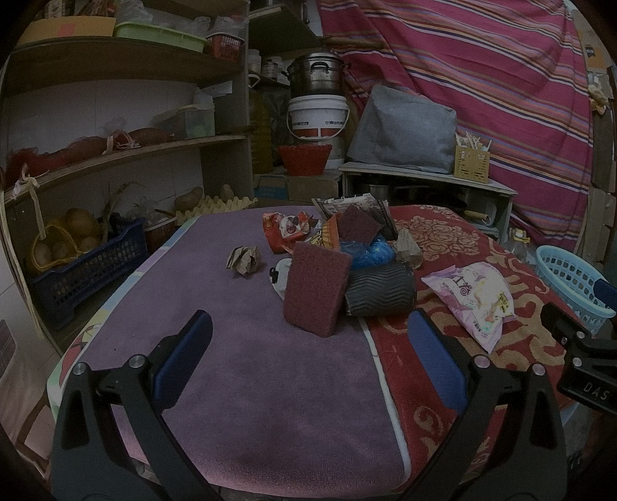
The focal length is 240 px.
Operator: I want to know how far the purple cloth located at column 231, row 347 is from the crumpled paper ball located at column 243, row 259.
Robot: around 5.6 inches
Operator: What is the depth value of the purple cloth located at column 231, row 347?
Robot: around 8.3 inches
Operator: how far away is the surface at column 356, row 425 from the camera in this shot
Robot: around 5.3 inches
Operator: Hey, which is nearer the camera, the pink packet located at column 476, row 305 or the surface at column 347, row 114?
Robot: the pink packet located at column 476, row 305
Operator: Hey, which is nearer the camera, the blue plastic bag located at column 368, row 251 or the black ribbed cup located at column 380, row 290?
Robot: the black ribbed cup
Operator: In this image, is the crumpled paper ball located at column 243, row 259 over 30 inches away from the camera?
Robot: no
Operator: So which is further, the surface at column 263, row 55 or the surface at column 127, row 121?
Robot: the surface at column 263, row 55
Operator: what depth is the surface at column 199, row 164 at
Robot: around 37.0 inches
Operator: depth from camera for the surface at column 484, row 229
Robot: around 32.0 inches
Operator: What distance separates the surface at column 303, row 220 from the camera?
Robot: around 14.7 inches
